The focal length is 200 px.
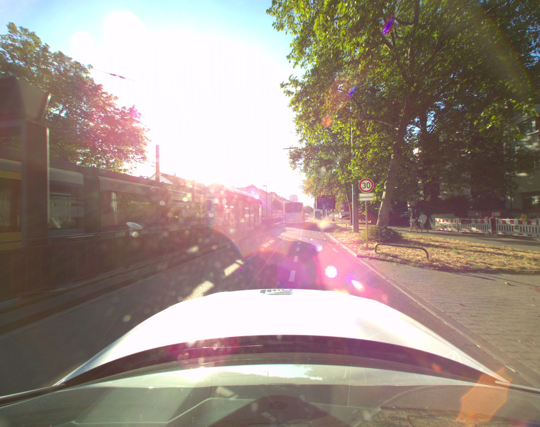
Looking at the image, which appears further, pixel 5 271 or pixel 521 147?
pixel 521 147

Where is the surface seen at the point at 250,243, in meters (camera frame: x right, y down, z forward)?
(-1.20, 1.62, 10.61)

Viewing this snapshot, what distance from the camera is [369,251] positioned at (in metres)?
7.38

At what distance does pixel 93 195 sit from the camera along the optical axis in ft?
22.1

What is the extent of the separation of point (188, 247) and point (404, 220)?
27626 mm

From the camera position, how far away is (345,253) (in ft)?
25.7

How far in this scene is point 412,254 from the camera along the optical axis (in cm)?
669

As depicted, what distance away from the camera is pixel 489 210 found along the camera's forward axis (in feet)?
49.2

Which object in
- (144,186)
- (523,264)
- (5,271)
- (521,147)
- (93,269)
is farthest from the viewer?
(521,147)

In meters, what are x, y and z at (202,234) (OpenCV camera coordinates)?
(-3.00, 0.93, 8.53)

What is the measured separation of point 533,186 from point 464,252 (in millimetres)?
16283

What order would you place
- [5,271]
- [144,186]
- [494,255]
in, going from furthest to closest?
[144,186] → [494,255] → [5,271]

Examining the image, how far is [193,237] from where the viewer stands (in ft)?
25.9

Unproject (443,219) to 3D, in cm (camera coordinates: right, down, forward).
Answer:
(1369, 57, 1629)

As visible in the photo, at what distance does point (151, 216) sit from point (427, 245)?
12246 mm

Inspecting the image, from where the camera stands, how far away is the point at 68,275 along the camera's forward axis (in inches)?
149

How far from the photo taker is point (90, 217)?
6606 millimetres

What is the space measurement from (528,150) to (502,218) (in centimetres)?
740

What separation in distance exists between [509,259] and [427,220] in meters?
11.5

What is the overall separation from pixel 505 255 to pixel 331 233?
9002 mm

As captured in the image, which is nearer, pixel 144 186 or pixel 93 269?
pixel 93 269

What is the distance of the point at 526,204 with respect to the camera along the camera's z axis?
16.5 meters

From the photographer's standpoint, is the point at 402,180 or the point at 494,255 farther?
the point at 402,180
